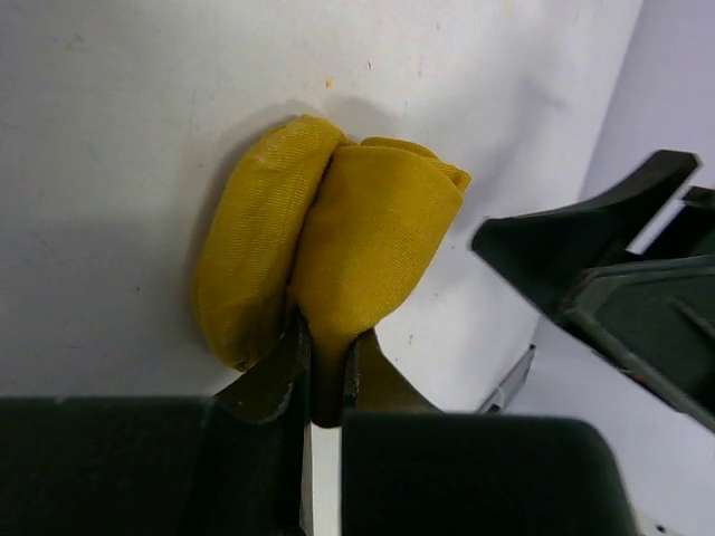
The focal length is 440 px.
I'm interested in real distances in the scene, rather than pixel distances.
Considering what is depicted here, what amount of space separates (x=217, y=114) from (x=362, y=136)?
66 millimetres

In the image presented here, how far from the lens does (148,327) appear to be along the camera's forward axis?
0.115 meters

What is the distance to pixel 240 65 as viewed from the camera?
0.113 m

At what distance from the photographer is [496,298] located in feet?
1.372

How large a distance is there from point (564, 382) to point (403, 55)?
0.689 metres

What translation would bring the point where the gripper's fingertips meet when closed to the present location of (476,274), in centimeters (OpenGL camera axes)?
(10.0, 1.5, -19.1)

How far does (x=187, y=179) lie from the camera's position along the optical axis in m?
0.111

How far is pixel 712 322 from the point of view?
5.52 inches

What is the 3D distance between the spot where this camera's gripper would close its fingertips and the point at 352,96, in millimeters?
79

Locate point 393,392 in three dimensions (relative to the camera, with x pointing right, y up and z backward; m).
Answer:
(0.007, -0.023, -0.082)

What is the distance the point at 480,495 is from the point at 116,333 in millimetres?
104

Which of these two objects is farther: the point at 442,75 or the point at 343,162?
the point at 442,75

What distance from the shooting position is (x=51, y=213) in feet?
0.289

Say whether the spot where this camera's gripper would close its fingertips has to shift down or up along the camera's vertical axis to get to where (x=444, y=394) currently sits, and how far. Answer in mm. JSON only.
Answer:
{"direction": "down", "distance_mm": 89}

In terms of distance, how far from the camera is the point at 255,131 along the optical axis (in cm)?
12.3

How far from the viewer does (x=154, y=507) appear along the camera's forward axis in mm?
29

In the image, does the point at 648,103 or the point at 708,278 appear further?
the point at 648,103

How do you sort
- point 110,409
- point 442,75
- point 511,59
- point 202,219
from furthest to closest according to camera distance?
point 511,59 > point 442,75 > point 202,219 > point 110,409

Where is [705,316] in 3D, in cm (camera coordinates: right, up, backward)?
(11.2, -1.5, -13.9)

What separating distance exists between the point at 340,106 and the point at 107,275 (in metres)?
0.091

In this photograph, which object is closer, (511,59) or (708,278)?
(708,278)

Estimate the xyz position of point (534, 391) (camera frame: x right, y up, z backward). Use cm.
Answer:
(30.8, -20.8, -74.9)

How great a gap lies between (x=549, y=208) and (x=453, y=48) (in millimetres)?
333

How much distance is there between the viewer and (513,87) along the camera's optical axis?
276 mm

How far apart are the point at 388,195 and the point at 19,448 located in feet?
0.336

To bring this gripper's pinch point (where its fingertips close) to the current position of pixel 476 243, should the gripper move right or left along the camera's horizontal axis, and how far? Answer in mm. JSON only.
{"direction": "right", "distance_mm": 56}

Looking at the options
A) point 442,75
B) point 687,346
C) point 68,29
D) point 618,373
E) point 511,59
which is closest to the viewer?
point 68,29
